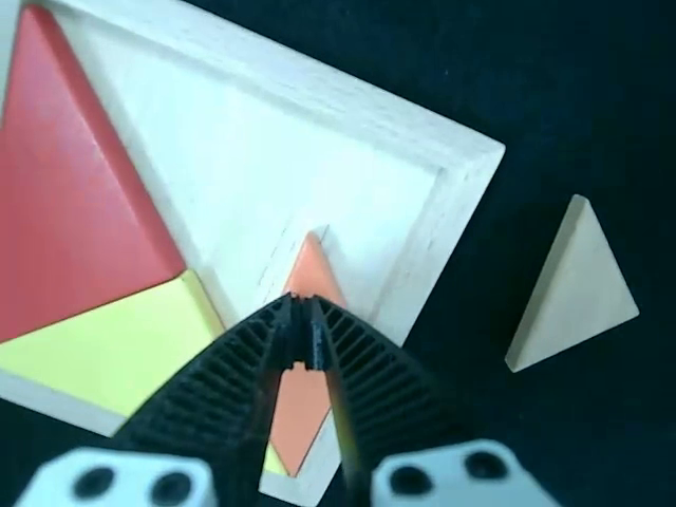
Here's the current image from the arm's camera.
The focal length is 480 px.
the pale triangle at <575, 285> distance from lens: 12 centimeters.
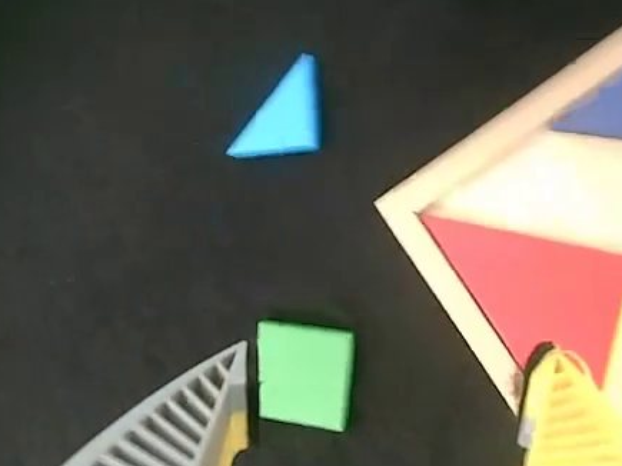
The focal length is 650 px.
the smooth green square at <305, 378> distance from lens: 24 centimeters.
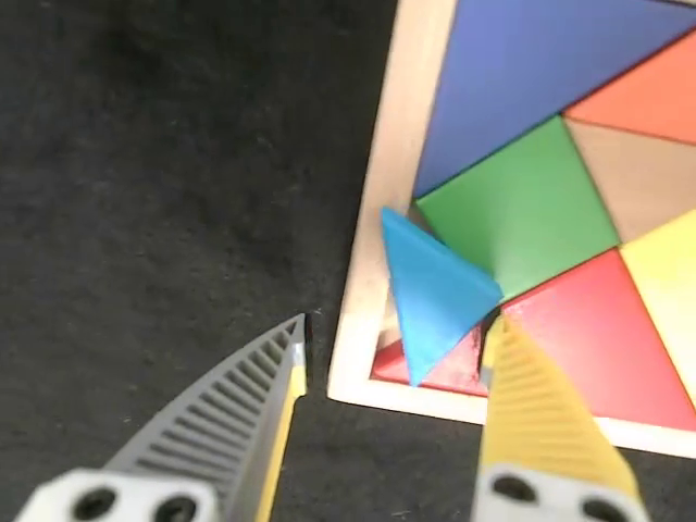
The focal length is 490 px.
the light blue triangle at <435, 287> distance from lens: 12 centimeters.
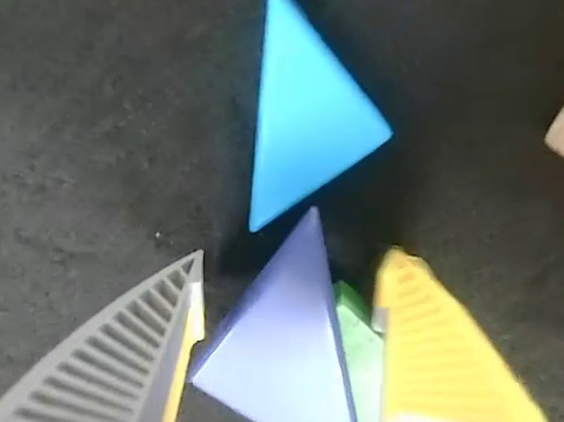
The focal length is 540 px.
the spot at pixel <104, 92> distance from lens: 10 centimeters.
